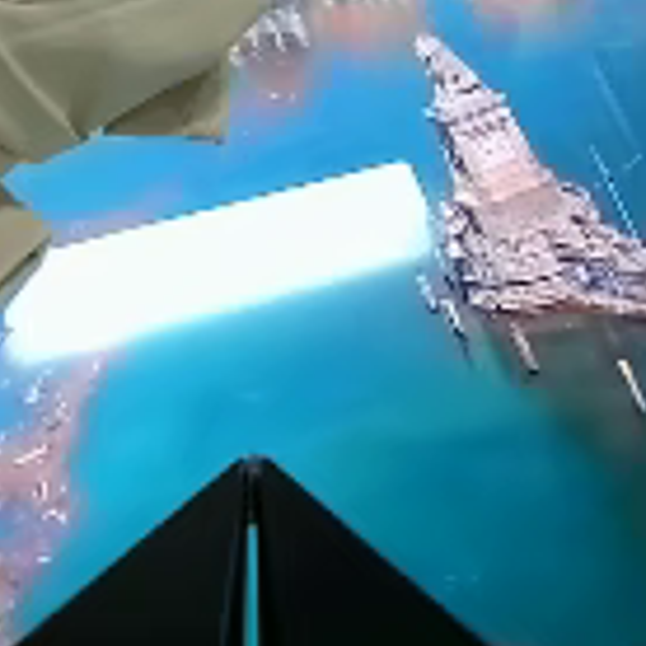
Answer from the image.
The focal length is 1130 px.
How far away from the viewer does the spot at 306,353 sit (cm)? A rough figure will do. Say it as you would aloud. Fifty-seven centimetres.
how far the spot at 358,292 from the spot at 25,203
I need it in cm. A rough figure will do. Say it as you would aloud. Eighteen centimetres.
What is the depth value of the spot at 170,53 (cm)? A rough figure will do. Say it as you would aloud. Fifty-four centimetres.
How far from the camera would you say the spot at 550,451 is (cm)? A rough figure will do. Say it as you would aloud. Fifty-eight centimetres.
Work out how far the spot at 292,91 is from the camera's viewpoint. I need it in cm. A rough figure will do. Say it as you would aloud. Sixty-two centimetres.
